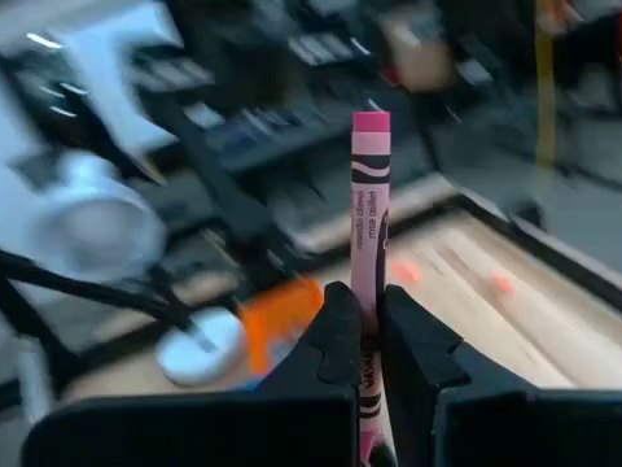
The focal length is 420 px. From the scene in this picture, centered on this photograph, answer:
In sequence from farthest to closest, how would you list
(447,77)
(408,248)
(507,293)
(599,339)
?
(447,77) > (408,248) > (507,293) > (599,339)

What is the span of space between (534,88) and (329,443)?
359.7 cm

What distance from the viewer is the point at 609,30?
253.0 cm

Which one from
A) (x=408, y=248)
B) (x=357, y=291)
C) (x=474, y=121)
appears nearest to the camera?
(x=357, y=291)

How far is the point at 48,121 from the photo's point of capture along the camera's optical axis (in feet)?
10.68

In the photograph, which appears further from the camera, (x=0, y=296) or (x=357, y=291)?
(x=0, y=296)

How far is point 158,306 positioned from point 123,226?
218mm

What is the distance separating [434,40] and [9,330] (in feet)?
7.02

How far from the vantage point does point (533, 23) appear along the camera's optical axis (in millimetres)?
2075

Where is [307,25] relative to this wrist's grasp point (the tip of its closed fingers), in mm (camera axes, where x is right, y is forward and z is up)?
(-20, 262, 202)

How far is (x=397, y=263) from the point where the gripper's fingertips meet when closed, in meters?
0.57

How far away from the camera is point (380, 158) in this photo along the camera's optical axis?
9.3 centimetres

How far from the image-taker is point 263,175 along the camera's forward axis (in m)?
1.08

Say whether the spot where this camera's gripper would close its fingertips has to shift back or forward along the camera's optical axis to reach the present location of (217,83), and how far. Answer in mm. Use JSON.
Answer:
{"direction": "forward", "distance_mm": 211}

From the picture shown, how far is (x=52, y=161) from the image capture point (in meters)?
2.65

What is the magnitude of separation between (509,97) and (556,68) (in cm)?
72.5

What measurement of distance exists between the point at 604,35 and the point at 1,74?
4.16 metres

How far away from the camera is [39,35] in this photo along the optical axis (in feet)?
9.96

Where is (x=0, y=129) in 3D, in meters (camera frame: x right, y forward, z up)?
(-2.137, 3.012, 0.720)

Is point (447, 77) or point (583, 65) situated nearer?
point (447, 77)

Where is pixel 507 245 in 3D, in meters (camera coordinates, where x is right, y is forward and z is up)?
(0.290, 0.601, -0.018)

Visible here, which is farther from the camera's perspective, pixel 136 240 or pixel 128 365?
pixel 128 365

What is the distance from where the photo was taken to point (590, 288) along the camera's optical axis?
1.509ft

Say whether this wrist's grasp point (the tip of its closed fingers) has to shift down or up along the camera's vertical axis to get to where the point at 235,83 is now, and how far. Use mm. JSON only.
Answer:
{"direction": "up", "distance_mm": 130}

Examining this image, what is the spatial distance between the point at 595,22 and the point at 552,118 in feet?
2.13

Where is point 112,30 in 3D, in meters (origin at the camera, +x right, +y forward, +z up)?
(-1.291, 2.799, 1.321)

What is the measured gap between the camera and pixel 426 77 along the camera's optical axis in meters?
2.22
